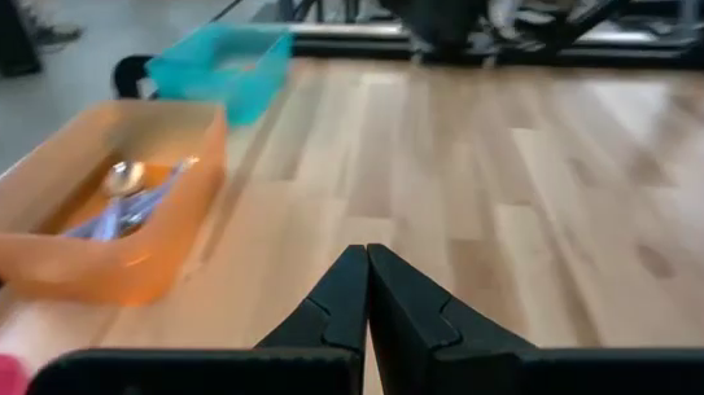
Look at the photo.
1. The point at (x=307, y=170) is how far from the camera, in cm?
41.2 cm
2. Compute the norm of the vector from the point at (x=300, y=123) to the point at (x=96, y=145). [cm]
21.3 cm
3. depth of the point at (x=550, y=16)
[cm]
28.7 cm
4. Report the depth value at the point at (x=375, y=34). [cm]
69.4 cm
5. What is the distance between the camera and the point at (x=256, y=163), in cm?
41.8 cm
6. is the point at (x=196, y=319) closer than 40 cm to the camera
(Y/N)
Y
